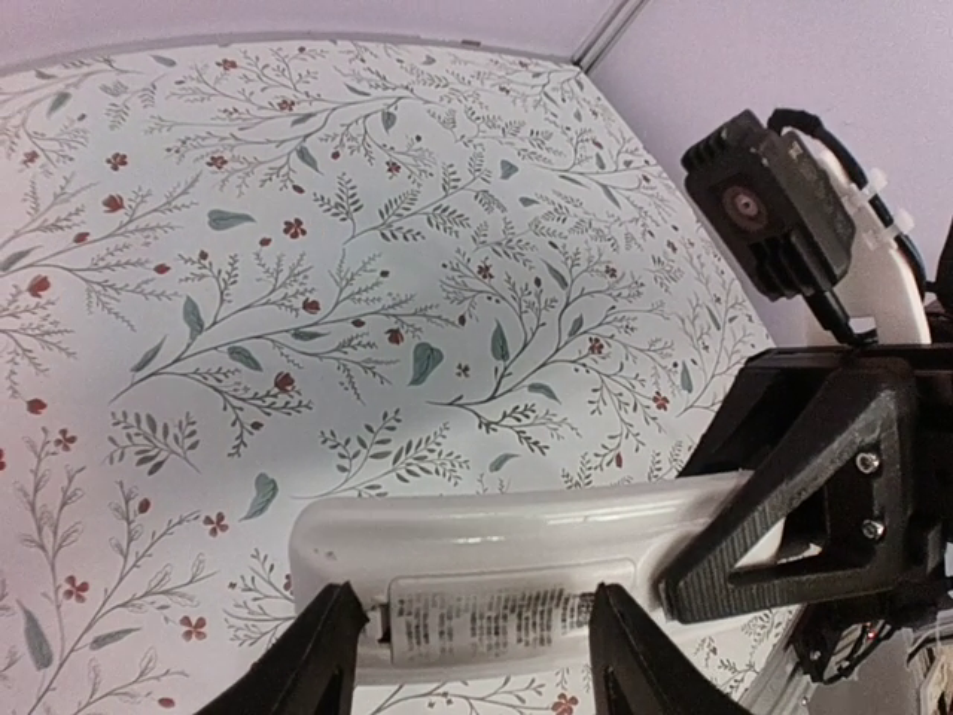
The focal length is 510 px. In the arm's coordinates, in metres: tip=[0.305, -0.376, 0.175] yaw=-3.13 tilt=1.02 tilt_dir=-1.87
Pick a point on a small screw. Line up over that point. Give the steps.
Small screw: at (868, 461)
Going straight down, the gripper lands at: (462, 612)
Error right in the image: about 0.091 m
Error up in the image: about 0.026 m
Image right, in the arm's axes = (cos(yaw), sin(yaw)) = (cos(-3.13), sin(-3.13)) = (-1.000, -0.012)
Image up, in the arm's axes = (-sin(yaw), cos(yaw)) = (0.012, -1.000)
Move = error right * image right + error up * image up = 0.091 * (-1.000, -0.012) + 0.026 * (0.012, -1.000) = (-0.091, -0.027) m
New position = tip + move = (0.305, -0.376) + (-0.091, -0.027) = (0.214, -0.403) m
Length of the move = sqrt((-0.091)^2 + (-0.027)^2) = 0.095 m
Lined up before the move (within 0.02 m)? 0.095 >= 0.02, so no
